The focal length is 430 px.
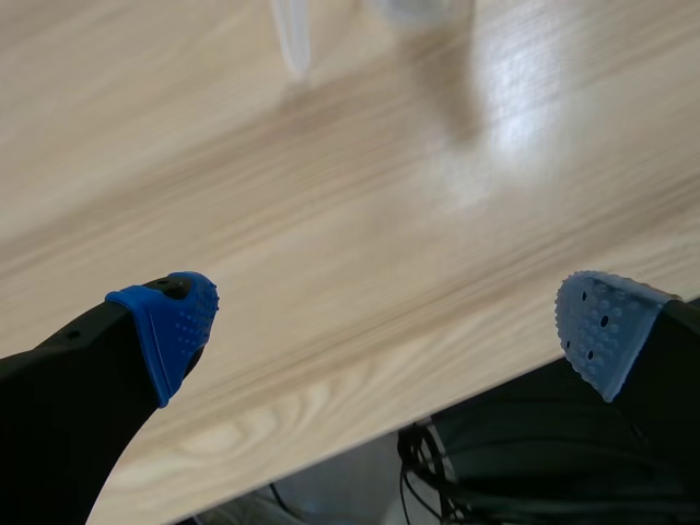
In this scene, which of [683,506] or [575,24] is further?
[683,506]

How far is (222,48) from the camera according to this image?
0.938ft

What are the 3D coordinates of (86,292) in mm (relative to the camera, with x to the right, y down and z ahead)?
(-163, 13, 262)

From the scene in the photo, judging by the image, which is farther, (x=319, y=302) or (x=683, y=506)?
(x=683, y=506)

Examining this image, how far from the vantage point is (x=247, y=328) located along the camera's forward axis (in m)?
0.238

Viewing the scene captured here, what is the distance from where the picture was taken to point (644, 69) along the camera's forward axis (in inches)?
9.05

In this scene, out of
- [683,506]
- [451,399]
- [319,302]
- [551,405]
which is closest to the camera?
[451,399]

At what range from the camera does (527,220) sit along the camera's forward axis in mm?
223

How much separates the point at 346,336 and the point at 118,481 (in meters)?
0.147

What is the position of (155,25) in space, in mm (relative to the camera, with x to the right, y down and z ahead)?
(-140, -175, 302)

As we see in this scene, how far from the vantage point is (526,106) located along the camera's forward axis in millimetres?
237

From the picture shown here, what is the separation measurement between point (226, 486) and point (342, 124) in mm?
210

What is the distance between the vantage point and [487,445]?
1.357ft

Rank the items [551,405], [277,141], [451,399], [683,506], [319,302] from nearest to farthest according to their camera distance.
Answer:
[451,399] < [319,302] < [277,141] < [683,506] < [551,405]

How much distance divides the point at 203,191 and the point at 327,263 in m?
0.092

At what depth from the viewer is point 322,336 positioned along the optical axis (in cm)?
22.9

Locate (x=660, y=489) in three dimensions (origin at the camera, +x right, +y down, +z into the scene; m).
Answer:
(0.272, 0.194, 0.378)

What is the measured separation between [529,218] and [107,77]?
296 millimetres

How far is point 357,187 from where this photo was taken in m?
0.245

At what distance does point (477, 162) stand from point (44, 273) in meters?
0.274

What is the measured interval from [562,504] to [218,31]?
0.459 meters

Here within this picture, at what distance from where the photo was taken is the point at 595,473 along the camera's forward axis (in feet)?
1.286

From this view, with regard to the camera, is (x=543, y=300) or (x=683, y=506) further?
(x=683, y=506)
